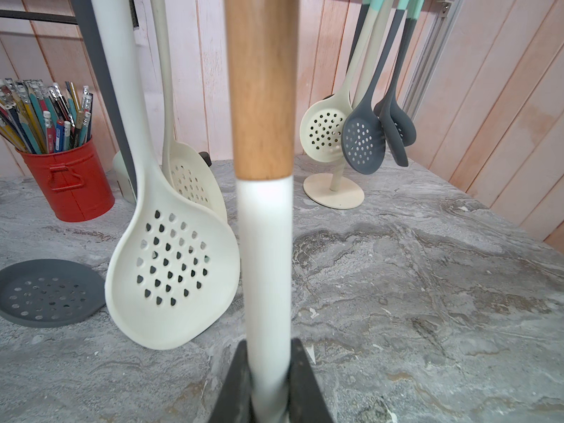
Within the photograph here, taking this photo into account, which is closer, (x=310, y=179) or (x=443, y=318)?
(x=443, y=318)

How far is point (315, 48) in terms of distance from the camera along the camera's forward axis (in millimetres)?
588

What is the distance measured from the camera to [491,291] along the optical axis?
1.225 feet

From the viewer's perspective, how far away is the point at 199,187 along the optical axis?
25.8 centimetres

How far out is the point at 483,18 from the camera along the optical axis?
58.6cm

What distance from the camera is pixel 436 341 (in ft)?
0.99

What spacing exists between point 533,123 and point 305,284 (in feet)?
1.99

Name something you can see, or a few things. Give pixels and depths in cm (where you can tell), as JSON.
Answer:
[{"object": "grey disc", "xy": [45, 293], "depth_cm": 25.8}, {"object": "skimmer", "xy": [263, 237]}]

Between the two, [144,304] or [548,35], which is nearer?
[144,304]

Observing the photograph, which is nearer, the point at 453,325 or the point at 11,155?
the point at 453,325

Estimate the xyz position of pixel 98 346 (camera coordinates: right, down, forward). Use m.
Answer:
(-0.201, 0.138, 0.248)

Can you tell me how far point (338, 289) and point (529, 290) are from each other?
0.31 metres

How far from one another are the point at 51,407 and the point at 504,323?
53.0cm

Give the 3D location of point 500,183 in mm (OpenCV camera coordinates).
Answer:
(527, -64, 594)

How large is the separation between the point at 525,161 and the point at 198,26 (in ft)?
2.48

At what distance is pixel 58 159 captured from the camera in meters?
0.33

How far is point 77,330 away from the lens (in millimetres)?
257

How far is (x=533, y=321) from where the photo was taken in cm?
34.0
